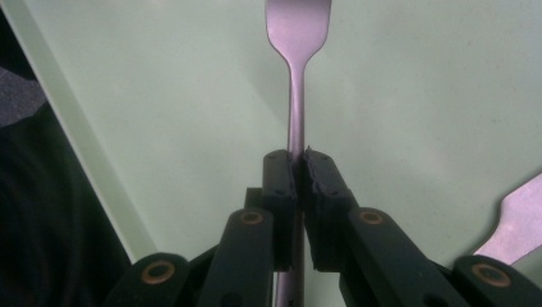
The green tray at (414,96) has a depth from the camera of 13.6 cm.
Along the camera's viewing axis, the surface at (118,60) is 18.2 cm out.
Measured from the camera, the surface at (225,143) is 15.8 cm away.
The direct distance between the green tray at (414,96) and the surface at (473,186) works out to 4.9 cm.
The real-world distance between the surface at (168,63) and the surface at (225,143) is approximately 6.5 cm.
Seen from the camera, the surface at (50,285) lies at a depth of 19.6 cm.
